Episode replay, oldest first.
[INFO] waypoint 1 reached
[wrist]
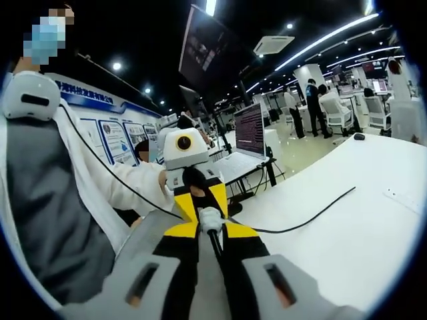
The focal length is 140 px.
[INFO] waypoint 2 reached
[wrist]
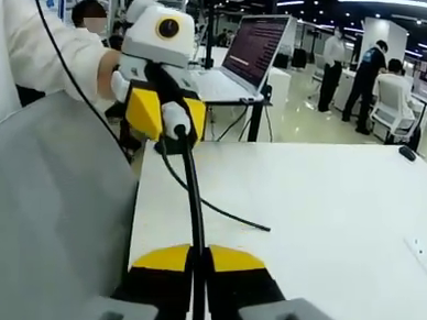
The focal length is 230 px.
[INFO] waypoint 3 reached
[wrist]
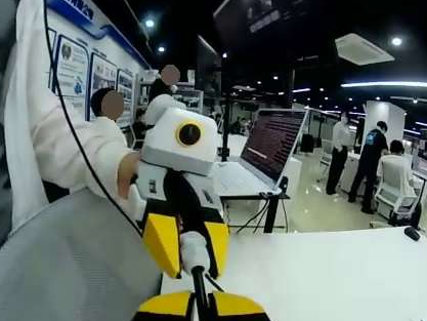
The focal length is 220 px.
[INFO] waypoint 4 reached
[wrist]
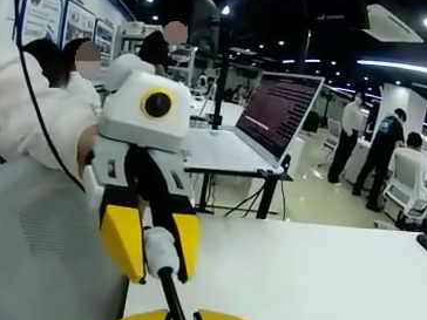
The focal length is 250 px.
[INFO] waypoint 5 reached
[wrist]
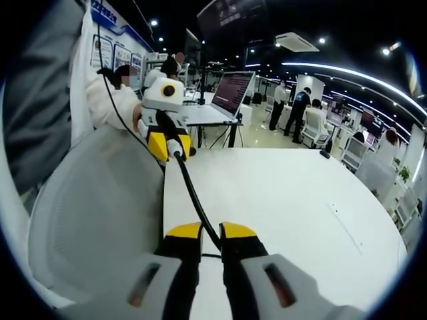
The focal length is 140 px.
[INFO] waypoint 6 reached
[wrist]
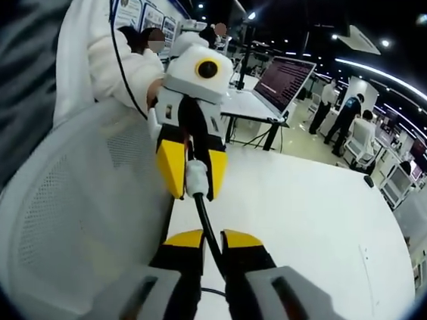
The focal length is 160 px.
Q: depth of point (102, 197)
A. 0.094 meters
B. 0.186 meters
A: B
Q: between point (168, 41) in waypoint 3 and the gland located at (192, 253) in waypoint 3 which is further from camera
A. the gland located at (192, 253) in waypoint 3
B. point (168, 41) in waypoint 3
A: B
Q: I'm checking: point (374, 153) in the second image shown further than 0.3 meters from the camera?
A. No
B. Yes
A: B
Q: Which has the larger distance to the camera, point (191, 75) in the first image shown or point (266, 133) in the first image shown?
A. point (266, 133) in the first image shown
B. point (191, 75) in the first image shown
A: A
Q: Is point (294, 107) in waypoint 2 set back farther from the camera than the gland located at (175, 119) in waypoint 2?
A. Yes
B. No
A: A
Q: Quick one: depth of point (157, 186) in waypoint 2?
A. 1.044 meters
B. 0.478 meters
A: B
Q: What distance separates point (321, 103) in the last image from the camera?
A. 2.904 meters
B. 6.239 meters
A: A
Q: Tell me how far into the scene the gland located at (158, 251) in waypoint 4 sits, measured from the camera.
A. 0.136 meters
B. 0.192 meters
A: A
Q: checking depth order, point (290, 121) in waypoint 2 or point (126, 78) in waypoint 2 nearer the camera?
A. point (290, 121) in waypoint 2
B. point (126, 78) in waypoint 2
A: B
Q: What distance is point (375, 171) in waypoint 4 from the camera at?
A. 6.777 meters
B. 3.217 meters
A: B
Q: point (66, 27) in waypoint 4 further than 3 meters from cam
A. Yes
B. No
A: B
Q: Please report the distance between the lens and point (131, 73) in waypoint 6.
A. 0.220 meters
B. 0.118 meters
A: A
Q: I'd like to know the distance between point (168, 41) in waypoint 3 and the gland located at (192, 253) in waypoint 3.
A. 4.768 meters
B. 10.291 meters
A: A
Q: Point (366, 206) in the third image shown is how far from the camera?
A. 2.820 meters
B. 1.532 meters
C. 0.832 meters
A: A
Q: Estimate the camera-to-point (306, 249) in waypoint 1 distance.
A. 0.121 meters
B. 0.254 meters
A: B
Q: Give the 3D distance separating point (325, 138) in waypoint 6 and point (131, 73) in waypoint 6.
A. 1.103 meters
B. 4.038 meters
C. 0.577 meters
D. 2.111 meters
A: B
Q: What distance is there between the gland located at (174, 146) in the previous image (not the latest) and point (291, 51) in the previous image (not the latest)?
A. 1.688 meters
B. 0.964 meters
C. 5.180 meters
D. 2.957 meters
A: C
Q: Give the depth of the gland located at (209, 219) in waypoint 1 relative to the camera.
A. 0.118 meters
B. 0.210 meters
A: A
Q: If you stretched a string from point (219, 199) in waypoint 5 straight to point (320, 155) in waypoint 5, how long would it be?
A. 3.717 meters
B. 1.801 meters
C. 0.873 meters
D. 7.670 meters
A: C
